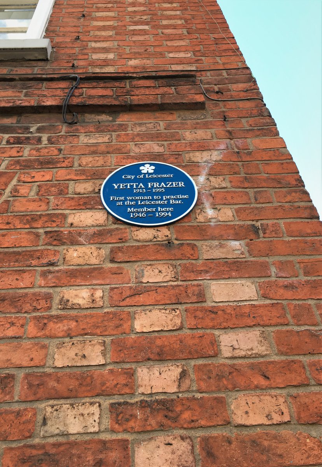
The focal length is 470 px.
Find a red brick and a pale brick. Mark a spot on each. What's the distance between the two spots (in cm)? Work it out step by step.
Red brick: pixel (168, 414), depth ~ 93.7 cm
Pale brick: pixel (259, 409), depth ~ 94.4 cm
Offset across the image ~ 18.4 cm
Depth offset = 94.4 - 93.7 = 0.7 cm
Total distance = sqrt(offset across the image**2 + depth offset**2) = sqrt(18.4**2 + 0.7**2) = 18.4 cm
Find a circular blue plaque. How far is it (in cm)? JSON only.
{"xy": [148, 194], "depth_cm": 124.5}
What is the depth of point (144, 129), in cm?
142.5
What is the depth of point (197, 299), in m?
1.074
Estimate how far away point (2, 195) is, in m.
1.253
